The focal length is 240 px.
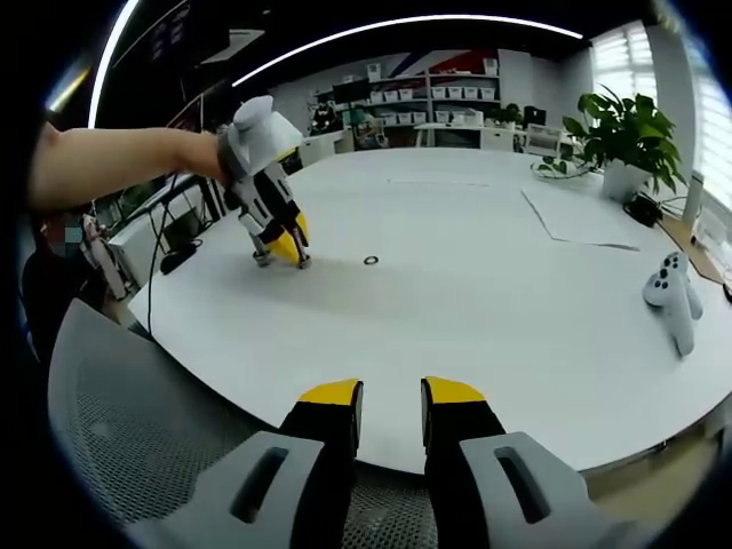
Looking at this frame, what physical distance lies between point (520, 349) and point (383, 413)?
0.129m

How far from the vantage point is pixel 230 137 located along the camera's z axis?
0.179 m

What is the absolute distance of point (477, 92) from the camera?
140.79 inches

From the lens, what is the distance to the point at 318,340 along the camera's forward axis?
0.223 metres

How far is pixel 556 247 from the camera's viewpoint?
29.1cm

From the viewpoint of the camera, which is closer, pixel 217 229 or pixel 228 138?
pixel 228 138

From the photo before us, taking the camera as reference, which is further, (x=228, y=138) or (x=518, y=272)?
(x=518, y=272)

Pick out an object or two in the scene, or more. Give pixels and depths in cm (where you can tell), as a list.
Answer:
- washer (371, 261): 32.0 cm
- leafy plant (618, 126)
- grey mesh chair (126, 423)
- white game controller (675, 297)

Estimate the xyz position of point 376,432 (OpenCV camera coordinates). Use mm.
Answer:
(-2, 113, 146)

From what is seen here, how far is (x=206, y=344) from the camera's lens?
22.8cm

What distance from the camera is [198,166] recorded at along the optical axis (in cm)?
19.6

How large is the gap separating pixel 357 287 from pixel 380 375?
11.9 centimetres

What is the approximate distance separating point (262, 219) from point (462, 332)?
0.805ft

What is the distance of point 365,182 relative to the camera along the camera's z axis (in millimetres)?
636

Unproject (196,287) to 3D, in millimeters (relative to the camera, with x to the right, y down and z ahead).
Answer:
(-321, 23, 334)

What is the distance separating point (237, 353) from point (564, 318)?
0.346m

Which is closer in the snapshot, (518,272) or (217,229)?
(518,272)

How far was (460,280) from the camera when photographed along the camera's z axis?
0.871ft
